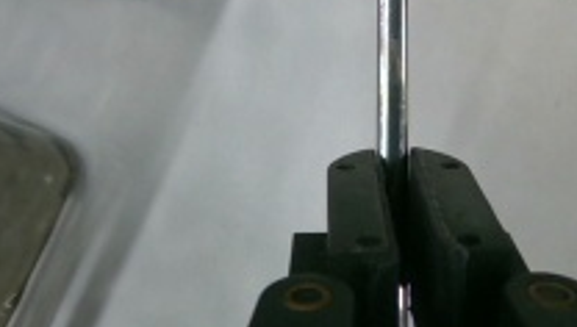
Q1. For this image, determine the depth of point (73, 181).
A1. 182 millimeters.

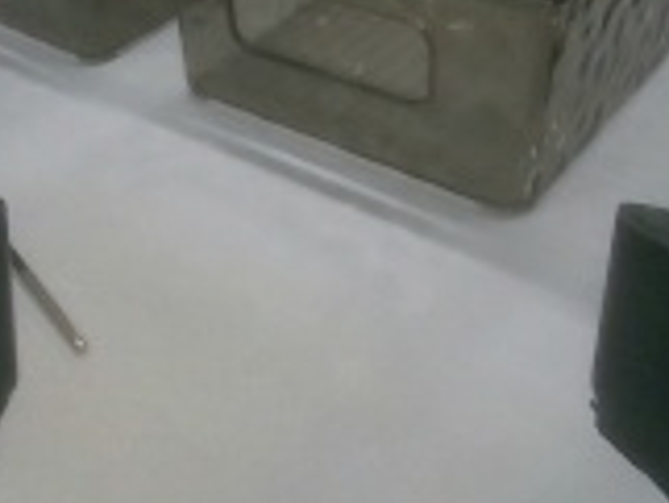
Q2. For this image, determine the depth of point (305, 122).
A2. 334 millimeters.

